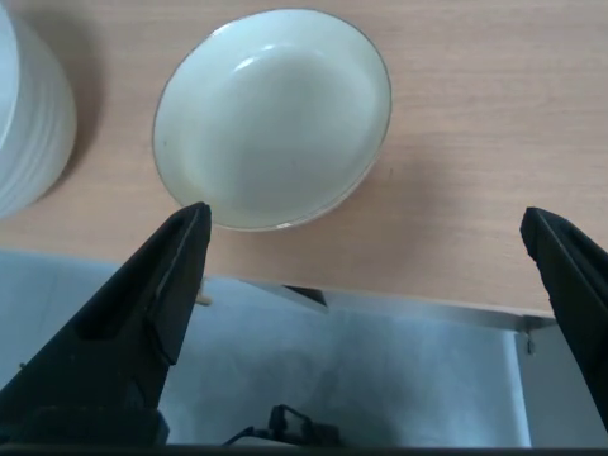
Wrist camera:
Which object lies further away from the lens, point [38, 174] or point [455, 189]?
Point [38, 174]
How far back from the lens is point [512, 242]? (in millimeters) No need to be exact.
214 millimetres
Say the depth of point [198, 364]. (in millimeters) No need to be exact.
1064 millimetres
